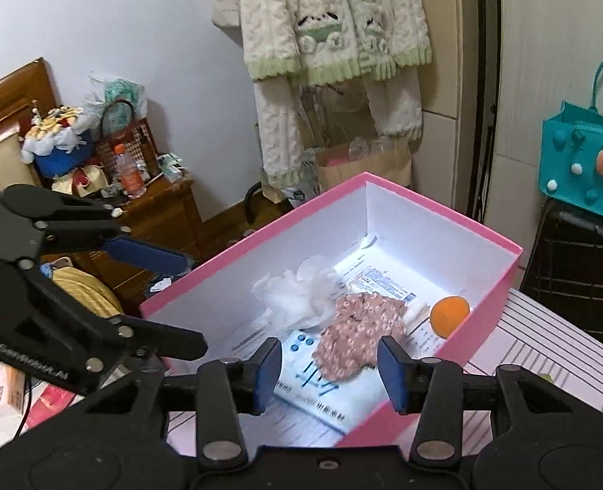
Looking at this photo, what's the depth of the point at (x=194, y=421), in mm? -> Its depth is about 309 millimetres.
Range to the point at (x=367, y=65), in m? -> Its depth is about 0.873 metres.
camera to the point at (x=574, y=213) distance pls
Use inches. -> About 25.3 inches.
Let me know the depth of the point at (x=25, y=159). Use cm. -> Maybe 84.3 centimetres.
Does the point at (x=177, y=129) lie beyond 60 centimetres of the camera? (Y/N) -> Y
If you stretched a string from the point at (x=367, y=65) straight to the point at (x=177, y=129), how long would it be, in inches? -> I get 31.2 inches.
